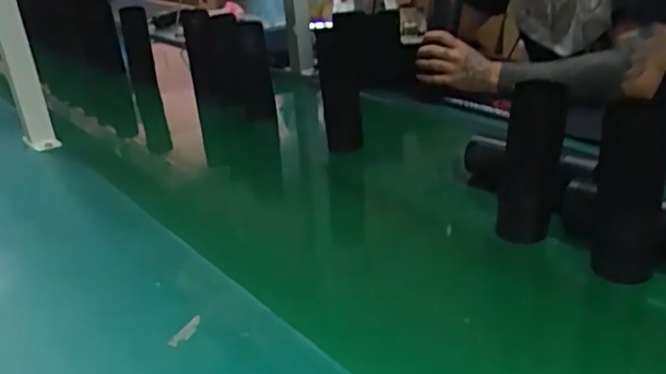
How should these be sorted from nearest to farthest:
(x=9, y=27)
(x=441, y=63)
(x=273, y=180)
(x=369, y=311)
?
(x=9, y=27) → (x=441, y=63) → (x=273, y=180) → (x=369, y=311)

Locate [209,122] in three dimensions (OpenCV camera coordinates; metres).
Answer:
(-0.260, -0.136, 1.278)

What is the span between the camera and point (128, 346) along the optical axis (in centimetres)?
55.7

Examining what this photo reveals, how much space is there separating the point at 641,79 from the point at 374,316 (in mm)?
773

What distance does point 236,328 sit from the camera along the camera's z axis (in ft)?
1.812

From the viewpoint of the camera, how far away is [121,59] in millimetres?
1615

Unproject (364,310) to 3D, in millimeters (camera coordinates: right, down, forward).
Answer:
(74, 295, 1448)

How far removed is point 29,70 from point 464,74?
2.461 feet

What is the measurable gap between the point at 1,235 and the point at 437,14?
2.806 ft

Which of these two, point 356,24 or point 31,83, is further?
point 356,24

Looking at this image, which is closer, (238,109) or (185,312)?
(185,312)

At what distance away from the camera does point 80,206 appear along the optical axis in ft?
2.951

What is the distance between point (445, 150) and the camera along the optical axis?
1.186 meters

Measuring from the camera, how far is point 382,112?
44.56 inches

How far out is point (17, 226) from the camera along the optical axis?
0.974m

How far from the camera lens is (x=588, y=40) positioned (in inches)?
45.29

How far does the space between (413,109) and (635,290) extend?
0.601 meters

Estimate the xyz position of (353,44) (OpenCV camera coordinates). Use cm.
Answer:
(4.1, -28.3, 120.1)

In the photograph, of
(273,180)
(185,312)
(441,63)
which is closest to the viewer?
(185,312)

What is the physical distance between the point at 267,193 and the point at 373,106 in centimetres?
36.6

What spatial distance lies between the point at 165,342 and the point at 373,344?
92.0 cm

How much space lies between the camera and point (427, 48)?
1079 millimetres

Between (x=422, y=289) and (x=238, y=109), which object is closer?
(x=238, y=109)
